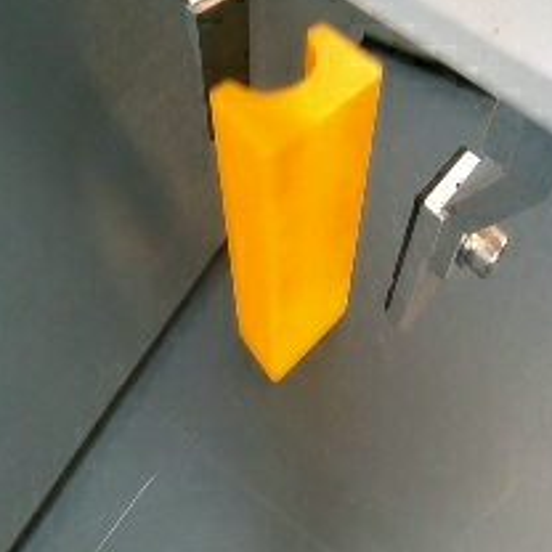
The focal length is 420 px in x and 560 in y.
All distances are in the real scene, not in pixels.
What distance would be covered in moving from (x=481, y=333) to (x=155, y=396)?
15.7cm

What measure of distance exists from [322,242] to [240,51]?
58 millimetres

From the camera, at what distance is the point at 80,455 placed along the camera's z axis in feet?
0.58

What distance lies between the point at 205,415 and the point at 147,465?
2.8 centimetres

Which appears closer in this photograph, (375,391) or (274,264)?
(274,264)

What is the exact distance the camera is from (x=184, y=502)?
167 millimetres

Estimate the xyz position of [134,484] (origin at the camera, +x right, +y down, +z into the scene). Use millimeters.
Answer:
(-59, 65, 170)

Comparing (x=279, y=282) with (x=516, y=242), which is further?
(x=516, y=242)

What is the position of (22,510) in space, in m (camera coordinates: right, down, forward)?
(-0.095, 0.066, 0.154)

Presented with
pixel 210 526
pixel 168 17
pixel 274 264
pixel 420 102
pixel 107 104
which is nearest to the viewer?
pixel 274 264

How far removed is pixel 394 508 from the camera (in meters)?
0.16

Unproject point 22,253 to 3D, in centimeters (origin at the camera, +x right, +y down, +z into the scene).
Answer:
(-9.8, -0.7, 16.0)

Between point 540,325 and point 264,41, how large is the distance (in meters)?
0.19

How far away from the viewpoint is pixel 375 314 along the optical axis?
8.14 inches

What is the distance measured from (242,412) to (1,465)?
93mm

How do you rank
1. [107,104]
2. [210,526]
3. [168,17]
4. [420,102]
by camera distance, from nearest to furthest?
1. [210,526]
2. [107,104]
3. [168,17]
4. [420,102]

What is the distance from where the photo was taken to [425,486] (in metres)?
0.17

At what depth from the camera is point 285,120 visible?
0.12 m

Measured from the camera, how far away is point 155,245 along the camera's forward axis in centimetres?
19.5

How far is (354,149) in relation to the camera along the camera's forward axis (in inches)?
5.41

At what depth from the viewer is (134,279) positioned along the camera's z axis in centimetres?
18.7

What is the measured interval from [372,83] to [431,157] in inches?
5.83

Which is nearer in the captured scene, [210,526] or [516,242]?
[210,526]
